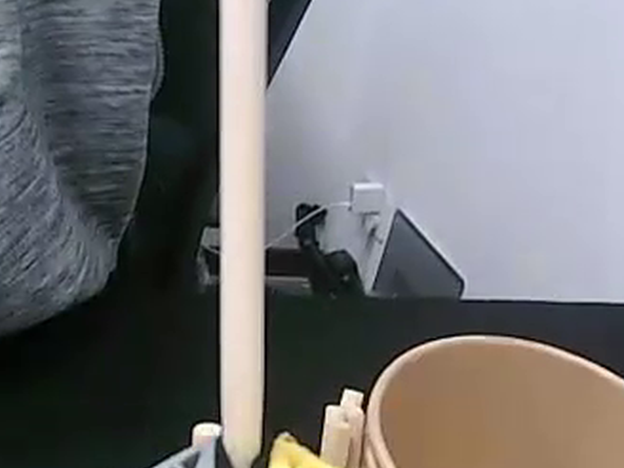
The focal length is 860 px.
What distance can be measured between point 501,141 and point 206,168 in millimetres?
669

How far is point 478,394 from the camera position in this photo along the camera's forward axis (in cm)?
23.3

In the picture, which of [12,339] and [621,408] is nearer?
[621,408]

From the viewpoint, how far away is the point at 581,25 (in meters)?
1.119

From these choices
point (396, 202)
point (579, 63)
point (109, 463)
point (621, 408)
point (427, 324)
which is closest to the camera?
point (621, 408)

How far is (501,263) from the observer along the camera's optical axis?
1.254m

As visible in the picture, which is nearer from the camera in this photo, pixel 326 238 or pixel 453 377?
pixel 453 377

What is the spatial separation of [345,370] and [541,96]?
0.773 meters

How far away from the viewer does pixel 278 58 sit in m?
0.639

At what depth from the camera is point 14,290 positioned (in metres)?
0.400

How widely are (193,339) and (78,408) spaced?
0.311 ft

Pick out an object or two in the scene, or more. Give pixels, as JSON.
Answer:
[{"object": "chopstick", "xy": [242, 143]}]

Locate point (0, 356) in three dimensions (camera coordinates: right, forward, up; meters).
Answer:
(-0.168, 0.458, -0.066)

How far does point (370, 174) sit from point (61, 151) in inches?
44.69

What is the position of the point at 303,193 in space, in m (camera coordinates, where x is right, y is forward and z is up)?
(-0.018, 1.788, 0.084)

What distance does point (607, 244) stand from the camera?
1071 mm

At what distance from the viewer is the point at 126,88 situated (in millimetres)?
490

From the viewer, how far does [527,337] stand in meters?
0.588
